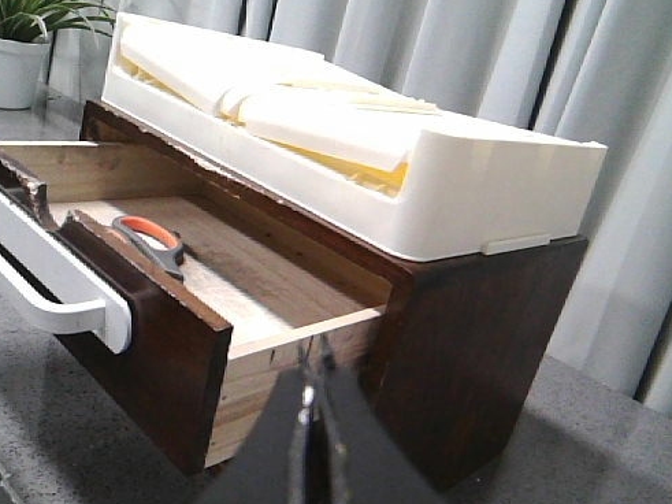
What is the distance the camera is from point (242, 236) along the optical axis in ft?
1.914

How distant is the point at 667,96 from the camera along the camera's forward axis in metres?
0.747

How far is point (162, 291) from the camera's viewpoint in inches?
11.94

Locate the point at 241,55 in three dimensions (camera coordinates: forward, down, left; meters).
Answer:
(0.539, -0.160, 0.077)

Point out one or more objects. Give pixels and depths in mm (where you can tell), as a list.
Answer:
- white tray [423, 180]: 360 mm
- drawer [170, 358]: 306 mm
- scissors [148, 243]
- wooden box [478, 343]: 463 mm

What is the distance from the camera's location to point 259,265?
53.3 cm

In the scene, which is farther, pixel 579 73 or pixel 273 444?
pixel 579 73

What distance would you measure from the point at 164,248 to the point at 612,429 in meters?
0.517

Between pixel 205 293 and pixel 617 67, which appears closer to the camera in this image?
pixel 205 293

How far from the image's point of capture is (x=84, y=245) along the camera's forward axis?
1.140ft

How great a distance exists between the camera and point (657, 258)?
0.769 metres

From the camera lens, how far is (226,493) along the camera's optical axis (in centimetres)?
7.7

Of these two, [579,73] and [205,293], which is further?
[579,73]

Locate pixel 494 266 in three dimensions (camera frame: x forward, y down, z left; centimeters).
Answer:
(43.7, 0.9, -10.2)

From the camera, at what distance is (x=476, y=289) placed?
42.8cm

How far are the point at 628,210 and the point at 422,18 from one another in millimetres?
370

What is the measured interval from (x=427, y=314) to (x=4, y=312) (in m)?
0.412

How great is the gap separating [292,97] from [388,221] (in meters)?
0.122
